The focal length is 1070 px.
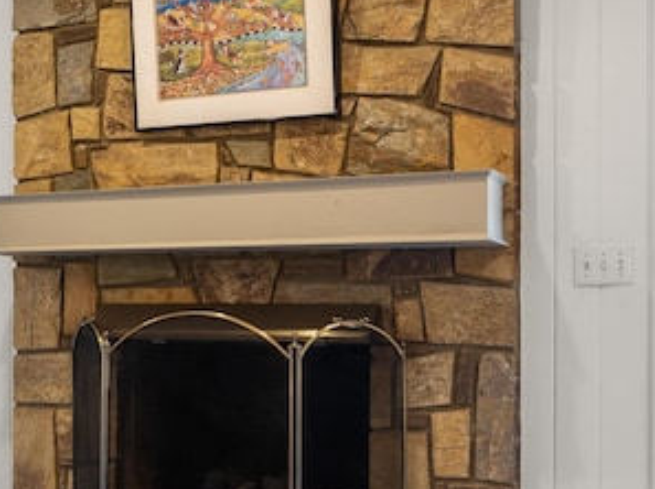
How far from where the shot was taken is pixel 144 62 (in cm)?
331

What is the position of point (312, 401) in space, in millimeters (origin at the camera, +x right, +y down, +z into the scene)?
(-45, 445, 3009)

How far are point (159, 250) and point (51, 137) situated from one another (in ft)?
2.28

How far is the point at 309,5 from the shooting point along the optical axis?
3108 millimetres

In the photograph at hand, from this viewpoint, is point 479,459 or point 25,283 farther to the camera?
point 25,283

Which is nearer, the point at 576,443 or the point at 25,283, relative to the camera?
the point at 576,443

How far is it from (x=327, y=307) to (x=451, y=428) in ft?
1.57

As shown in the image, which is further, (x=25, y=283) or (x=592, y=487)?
(x=25, y=283)

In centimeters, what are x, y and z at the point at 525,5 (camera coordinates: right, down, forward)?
(54, -66, 302)

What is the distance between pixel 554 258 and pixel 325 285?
0.64 metres

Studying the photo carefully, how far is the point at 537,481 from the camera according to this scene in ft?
9.76

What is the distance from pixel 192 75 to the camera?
325cm

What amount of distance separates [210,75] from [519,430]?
1.37 m

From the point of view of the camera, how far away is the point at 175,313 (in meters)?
3.13

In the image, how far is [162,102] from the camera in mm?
3288

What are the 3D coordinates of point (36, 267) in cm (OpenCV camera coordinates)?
(-97, 8, 348)

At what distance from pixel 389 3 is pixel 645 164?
2.68ft

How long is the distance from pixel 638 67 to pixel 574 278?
58 cm

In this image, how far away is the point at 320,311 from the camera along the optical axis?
3038mm

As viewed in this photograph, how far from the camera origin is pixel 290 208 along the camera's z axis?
2908 millimetres

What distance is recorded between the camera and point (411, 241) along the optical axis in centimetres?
277
